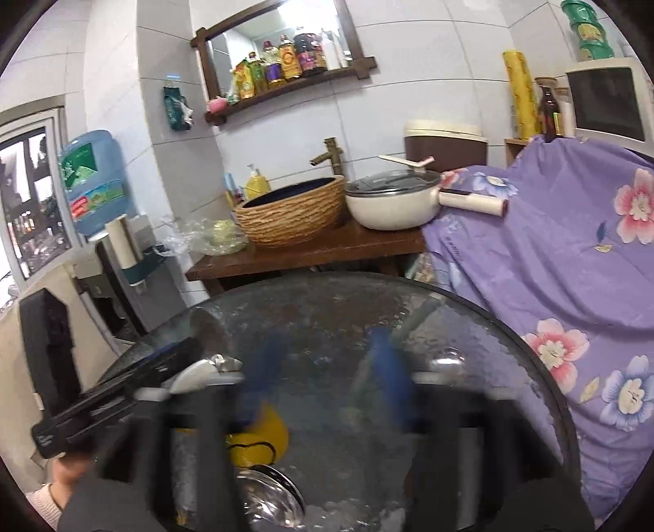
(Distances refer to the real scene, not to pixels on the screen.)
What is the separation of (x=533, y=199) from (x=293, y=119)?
0.926 m

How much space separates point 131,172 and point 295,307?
88.0 centimetres

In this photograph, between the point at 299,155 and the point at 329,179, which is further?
the point at 299,155

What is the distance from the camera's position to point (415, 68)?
2.403 ft

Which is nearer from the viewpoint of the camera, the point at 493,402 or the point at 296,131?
the point at 493,402

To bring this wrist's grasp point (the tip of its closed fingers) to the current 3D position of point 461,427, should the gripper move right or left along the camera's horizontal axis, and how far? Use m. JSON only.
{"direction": "right", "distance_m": 0.038}

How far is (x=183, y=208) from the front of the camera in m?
0.832

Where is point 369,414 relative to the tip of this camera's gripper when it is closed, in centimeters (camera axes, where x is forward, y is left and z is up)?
(10.6, -4.6, -12.6)

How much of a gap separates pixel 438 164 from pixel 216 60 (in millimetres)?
1117

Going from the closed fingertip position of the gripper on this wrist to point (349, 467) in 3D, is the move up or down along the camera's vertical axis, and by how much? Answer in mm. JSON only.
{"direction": "down", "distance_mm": 157}

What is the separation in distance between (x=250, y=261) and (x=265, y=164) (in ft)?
1.780

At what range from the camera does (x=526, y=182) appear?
0.541 metres

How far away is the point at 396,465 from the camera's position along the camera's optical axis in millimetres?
173

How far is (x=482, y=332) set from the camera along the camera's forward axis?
0.934 ft

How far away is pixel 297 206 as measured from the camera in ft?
2.203

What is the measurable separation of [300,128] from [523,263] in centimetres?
93.9

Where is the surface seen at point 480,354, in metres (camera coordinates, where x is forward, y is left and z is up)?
(0.258, -0.192, -0.112)

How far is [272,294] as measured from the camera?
0.525 m

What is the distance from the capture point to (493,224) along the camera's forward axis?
480 millimetres

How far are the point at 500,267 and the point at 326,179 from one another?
678mm

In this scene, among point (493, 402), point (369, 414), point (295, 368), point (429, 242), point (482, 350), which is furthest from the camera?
point (429, 242)

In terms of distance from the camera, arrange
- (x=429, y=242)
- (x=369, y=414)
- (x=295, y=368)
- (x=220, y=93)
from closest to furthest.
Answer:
(x=369, y=414) < (x=295, y=368) < (x=429, y=242) < (x=220, y=93)

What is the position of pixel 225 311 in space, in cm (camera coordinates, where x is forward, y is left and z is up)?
(50.6, 21.7, -10.0)

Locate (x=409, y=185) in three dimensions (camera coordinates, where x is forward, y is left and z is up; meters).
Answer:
(0.574, -0.204, 0.193)

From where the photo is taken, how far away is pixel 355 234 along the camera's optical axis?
71.5 centimetres

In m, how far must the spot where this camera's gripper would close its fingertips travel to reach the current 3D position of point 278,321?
0.322

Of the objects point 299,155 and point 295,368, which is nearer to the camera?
point 295,368
